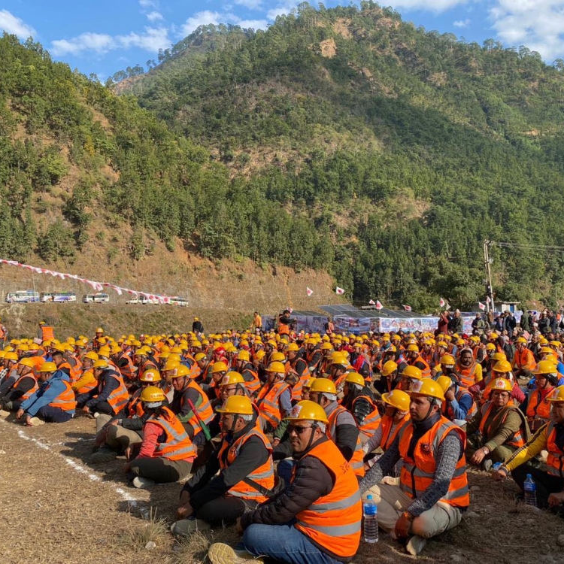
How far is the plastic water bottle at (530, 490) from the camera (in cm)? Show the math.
Edge pixels: (528, 473), (530, 505)
True span: about 31.6 cm
Span in pixels = sqrt((530 - 528)^2 + (505 - 473)^2) = 32 px
Focal length: about 550 px
Depth = focal length * true span / span in pixels = 550 * 31.6 / 32 = 543.1 cm
